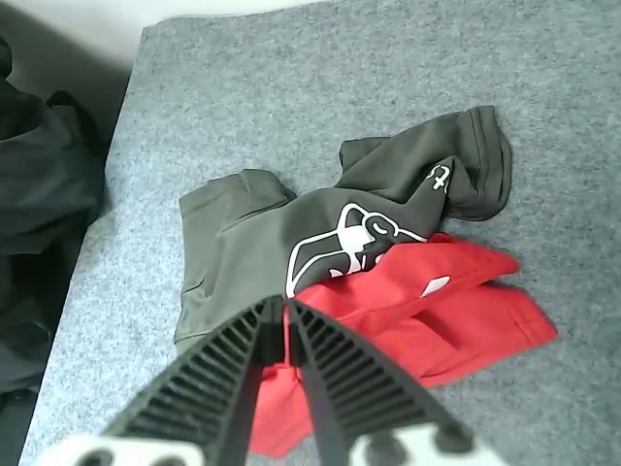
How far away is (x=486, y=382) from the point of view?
0.305 meters

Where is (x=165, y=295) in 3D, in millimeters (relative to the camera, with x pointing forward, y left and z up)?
(419, 136, -59)

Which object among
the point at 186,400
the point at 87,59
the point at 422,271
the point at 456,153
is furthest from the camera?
the point at 87,59

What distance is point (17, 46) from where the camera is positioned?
62.4cm

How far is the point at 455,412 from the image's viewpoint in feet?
1.006

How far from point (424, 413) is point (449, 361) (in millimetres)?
237

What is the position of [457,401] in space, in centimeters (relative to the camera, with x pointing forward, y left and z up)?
(30.8, -10.4, -11.7)

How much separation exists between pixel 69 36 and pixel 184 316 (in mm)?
456

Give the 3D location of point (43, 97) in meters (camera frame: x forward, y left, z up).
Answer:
(0.730, 0.441, 0.227)

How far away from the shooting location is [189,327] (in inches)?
13.54

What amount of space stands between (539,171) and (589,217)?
0.048m

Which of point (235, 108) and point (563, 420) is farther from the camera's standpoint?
point (235, 108)

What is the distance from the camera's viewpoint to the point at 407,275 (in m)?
0.276

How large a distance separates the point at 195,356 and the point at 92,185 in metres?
0.421

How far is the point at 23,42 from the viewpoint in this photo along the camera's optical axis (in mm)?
613

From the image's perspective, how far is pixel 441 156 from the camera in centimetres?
32.7

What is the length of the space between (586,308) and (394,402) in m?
0.272

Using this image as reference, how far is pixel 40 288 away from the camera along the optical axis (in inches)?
20.28

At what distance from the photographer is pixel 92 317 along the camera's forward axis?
44.2 centimetres

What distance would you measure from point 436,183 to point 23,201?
375 mm

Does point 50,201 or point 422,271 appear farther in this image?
point 50,201

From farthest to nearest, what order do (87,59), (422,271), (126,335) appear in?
(87,59) → (126,335) → (422,271)

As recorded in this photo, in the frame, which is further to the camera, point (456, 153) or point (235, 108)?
point (235, 108)
